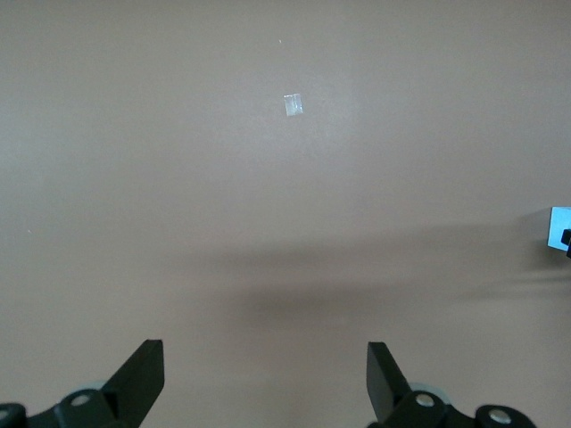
Give me the depth of point (115,297). Answer in centimeters. Roughly is fine.
The camera is 57 cm from point (115,297).
Depth to point (20,208), please. Answer in centimeters. Roughly is fine.
Looks like 55 cm.
depth of point (134,345)
Answer in centimeters. Roughly is fine.
It's roughly 58 cm from the lens.
What's the distance from my viewpoint to point (44,225)? Answer in centimeters. Roughly is fine.
About 56 cm.
Where along the depth axis is point (292,87), counting from the camera? Answer in centimeters. Roughly is fine.
That's 51 cm.
